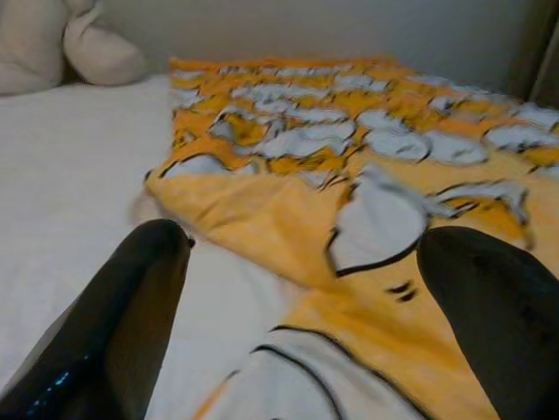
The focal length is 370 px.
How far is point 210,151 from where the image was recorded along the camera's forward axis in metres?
0.533

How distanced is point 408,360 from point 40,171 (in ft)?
1.881

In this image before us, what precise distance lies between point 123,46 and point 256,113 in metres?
0.510

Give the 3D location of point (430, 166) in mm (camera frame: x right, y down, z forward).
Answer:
(220, -63, 534)

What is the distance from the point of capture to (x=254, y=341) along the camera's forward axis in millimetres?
285

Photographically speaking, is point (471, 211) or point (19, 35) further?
point (19, 35)

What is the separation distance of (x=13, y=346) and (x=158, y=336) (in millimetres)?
287

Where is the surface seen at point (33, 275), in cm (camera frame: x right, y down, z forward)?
(-23.9, 6.4, 35.3)

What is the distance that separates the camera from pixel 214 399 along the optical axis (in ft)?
0.799

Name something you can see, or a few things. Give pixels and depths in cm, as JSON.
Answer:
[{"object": "patterned cloth", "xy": [368, 219], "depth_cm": 32.1}]

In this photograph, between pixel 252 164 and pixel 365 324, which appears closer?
pixel 365 324

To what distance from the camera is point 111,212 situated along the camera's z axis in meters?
0.452

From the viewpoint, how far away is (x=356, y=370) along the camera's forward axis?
0.820 ft

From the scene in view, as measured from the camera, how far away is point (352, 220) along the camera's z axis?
1.064 ft

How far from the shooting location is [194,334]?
29.1 cm

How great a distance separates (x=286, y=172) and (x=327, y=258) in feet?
0.706

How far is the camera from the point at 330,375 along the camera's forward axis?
9.73 inches

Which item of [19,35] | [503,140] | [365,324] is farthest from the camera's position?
[19,35]
